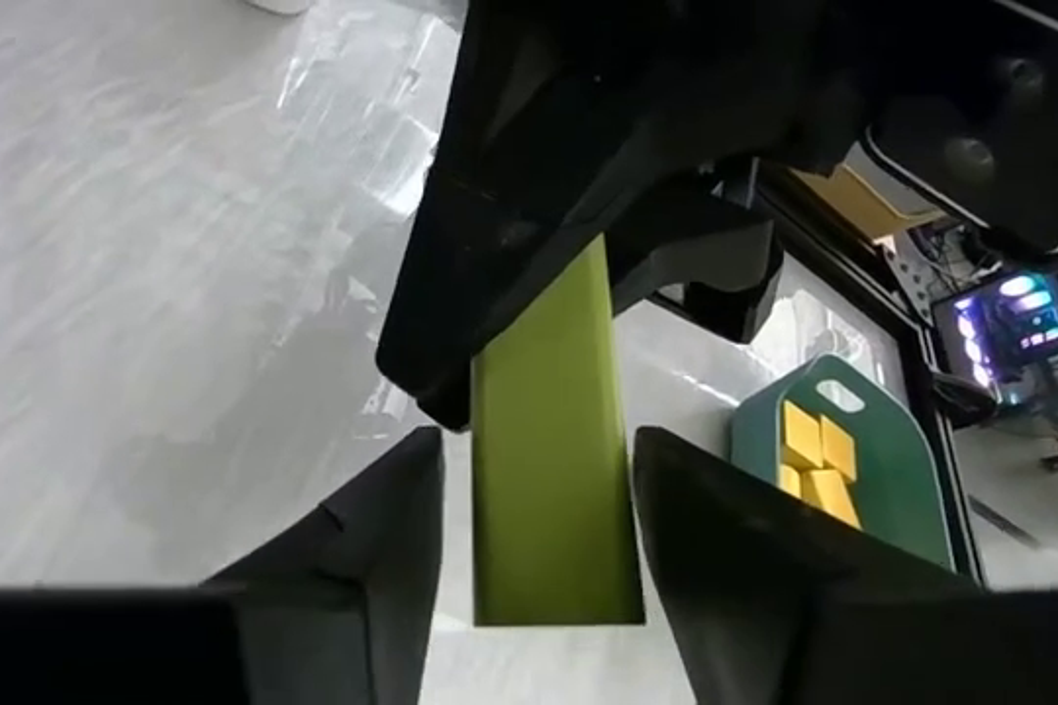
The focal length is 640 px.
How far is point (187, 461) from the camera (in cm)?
20.5
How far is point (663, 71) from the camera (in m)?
0.100
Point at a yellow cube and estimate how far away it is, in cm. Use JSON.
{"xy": [798, 423], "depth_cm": 34.9}
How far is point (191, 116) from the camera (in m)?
0.259
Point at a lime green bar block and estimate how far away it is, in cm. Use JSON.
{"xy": [555, 529], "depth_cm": 9.3}
